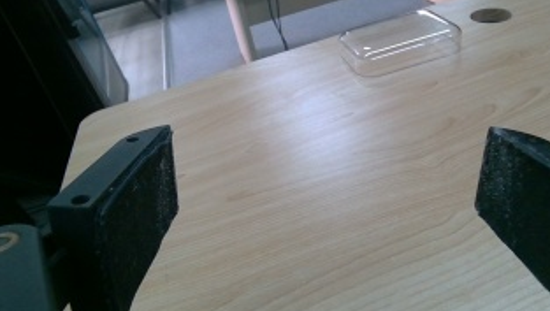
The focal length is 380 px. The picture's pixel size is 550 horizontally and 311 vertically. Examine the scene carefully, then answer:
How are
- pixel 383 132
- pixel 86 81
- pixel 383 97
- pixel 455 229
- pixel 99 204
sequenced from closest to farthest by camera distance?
pixel 99 204, pixel 455 229, pixel 383 132, pixel 383 97, pixel 86 81

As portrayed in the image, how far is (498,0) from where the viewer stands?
0.497 m

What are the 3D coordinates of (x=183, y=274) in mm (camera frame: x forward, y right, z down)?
(282, -66, 86)

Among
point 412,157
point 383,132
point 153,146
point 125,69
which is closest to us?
point 153,146

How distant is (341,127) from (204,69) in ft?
5.980

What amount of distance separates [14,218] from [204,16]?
1.953m

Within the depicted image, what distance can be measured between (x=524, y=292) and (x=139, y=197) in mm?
226

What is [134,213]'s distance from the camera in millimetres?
80

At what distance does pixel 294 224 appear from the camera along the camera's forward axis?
29.2 cm

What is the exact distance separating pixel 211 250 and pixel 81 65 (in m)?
1.262

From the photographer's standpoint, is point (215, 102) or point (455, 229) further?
point (215, 102)

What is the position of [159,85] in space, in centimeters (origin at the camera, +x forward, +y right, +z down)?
(205.8, -62.1, -37.9)

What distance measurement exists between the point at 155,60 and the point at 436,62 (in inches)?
86.46

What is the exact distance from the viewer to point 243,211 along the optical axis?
0.316 metres

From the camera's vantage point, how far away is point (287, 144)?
0.368 m

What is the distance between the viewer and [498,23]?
0.451m

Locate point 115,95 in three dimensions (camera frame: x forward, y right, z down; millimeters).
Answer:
(1642, -682, -256)

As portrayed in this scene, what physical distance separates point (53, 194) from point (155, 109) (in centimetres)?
108.7

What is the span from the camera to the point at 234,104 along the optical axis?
1.478ft

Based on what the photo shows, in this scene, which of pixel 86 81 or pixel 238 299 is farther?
pixel 86 81

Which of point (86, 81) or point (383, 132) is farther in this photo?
point (86, 81)

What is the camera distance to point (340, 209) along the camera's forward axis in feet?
0.960

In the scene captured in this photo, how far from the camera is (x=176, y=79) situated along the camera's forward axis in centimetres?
205.6
